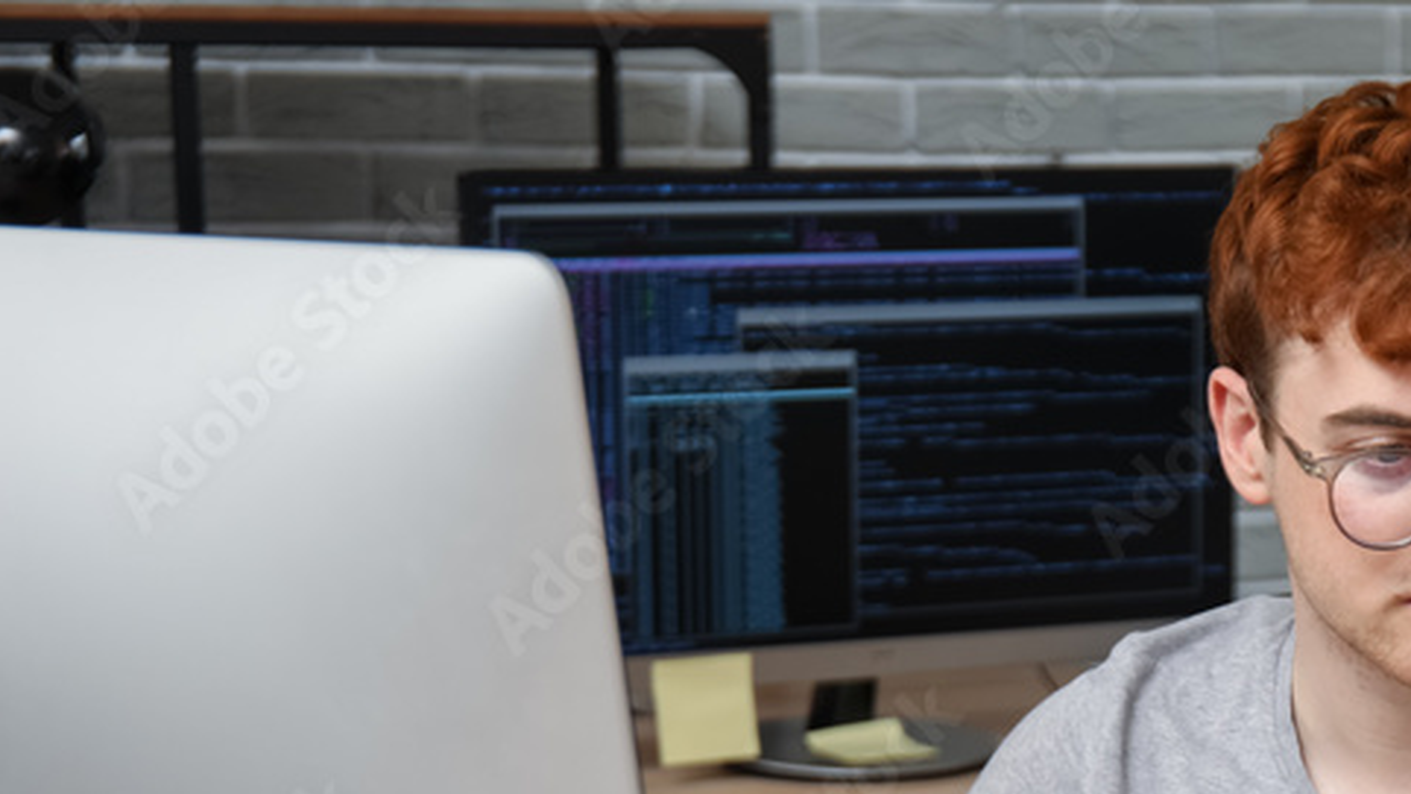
- the computer monitor located at column 888, row 405 camera depth: 322 cm
- width (the computer monitor located at column 888, row 405): 52 cm
